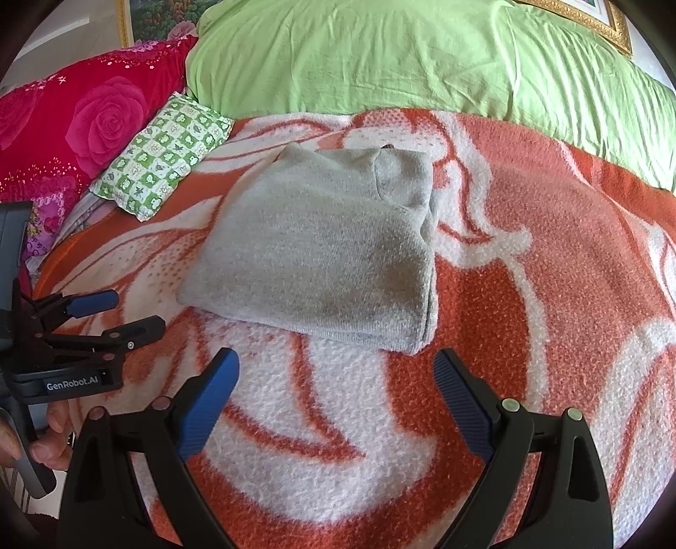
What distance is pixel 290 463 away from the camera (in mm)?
136

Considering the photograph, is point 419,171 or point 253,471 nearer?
point 253,471

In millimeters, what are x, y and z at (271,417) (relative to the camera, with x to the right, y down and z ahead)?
(-45, 96, 160)

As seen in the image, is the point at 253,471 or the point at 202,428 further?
the point at 253,471

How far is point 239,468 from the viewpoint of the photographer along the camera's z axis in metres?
0.132

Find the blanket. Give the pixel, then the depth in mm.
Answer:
(549, 253), 224 mm

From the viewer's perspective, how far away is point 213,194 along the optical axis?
1.361ft

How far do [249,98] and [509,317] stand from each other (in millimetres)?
652

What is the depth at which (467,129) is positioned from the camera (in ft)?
1.234

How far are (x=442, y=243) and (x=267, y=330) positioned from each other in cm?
20.6

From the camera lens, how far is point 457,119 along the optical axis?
1.227 ft

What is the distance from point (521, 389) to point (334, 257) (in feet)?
0.568

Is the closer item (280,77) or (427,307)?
(427,307)

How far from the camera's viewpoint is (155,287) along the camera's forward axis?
277 mm

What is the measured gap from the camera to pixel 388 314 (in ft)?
0.506

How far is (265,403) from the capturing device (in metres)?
0.168

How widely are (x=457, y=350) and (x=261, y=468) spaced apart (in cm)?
16.7

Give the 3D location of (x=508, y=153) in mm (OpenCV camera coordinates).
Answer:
(303, -224, 347)
